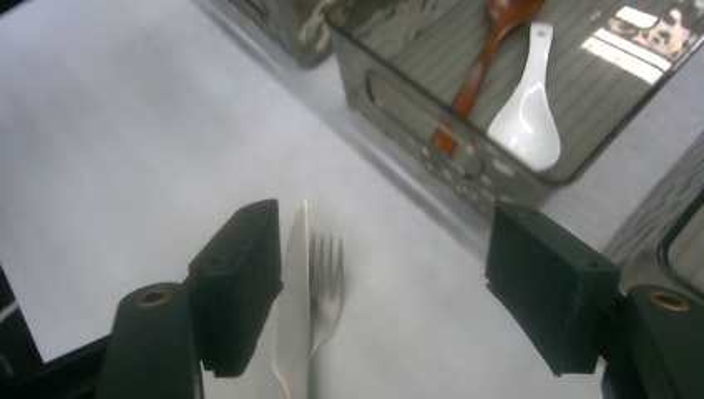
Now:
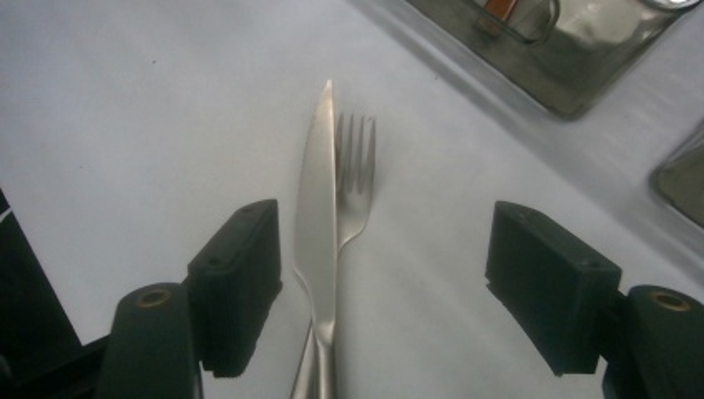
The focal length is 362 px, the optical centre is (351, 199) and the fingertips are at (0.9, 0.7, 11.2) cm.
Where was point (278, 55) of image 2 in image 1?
[262, 169]
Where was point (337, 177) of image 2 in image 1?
[311, 284]
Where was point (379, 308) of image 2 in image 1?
out of view
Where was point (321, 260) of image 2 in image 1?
[295, 364]
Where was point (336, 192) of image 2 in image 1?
[310, 296]
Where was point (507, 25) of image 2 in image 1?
[449, 159]
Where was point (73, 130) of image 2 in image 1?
[79, 231]
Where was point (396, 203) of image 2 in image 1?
[364, 308]
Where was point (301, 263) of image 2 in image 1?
[278, 368]
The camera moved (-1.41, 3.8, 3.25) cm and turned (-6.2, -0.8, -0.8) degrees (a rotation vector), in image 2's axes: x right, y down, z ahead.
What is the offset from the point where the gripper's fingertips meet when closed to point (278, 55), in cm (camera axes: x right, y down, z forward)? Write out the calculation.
Match in image 1: (262, 169)
Lens distortion: small
With the camera's turn undone = (262, 169) rotated by (6.2, 0.8, 0.8) degrees = (267, 128)
Shift in y = 128 - 55 = 73 px
Pixels from centre = 128 - 199 = -71 px
Depth = (focal length · move down - pixels from centre · move ahead) / shift = (362 · 3.8 - (-71) · 3.25) / 73 = (1375.6 - (-230.75)) / 73 = 1606.35 / 73 = 22.0 cm
Right of the camera = (x - centre x) · depth / focal length = (278 - 351) · 22.0 / 362 = -4.4 cm
Down from the camera = (y - centre y) · depth / focal length = (55 - 199) · 22.0 / 362 = -8.8 cm
Offset = (right, down, depth) - fingertips = (-4.4, -8.8, 22.0) - (0.9, 0.7, 11.2) = (-5.3, -9.5, 10.8) cm
Between the fingers? no
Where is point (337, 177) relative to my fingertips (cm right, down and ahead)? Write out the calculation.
Match in image 1: (311, 284)
Lens distortion: small
With the camera's turn undone = (311, 284) rotated by (6.2, 0.8, 0.8) degrees = (316, 243)
Shift in y = 243 - 177 = 66 px
Pixels from centre = 243 - 199 = 44 px
Depth = (focal length · move down - pixels from centre · move ahead) / shift = (362 · 3.8 - 44 · 3.25) / 66 = (1375.6 - 143) / 66 = 1232.6 / 66 = 18.7 cm
Right of the camera = (x - centre x) · depth / focal length = (337 - 351) · 18.7 / 362 = -0.7 cm
Down from the camera = (y - centre y) · depth / focal length = (177 - 199) · 18.7 / 362 = -1.1 cm
Offset = (right, down, depth) - fingertips = (-0.7, -1.1, 18.7) - (0.9, 0.7, 11.2) = (-1.6, -1.8, 7.5) cm
Between the fingers? no
